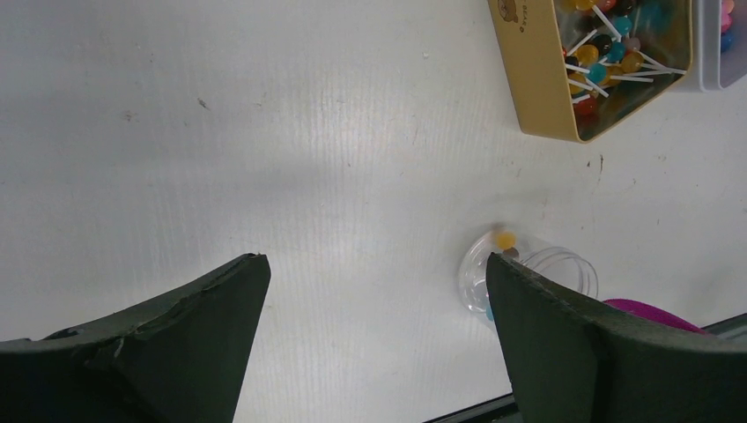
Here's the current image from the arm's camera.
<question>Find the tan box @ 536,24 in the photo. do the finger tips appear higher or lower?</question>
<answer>lower</answer>
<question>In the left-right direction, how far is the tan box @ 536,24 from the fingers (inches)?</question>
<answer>right by 3.7 inches</answer>
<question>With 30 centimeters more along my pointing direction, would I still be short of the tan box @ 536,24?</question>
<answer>no</answer>
